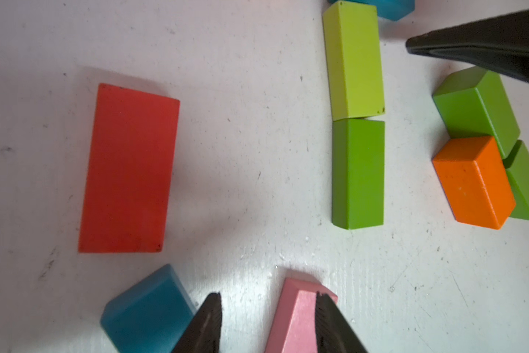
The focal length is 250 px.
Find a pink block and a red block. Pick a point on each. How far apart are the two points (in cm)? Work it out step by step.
Pink block: pixel (294, 333), depth: about 12.9 cm
Red block: pixel (130, 169), depth: about 9.8 cm
Gap in the image plane: about 10.5 cm
Depth gap = 12.9 - 9.8 = 3.1 cm
Total distance = sqrt(gap in the image plane^2 + depth gap^2) = sqrt(10.5^2 + 3.1^2) = 10.9 cm
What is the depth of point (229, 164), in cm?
12.7
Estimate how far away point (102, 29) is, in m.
0.104
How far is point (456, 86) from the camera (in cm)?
17.8
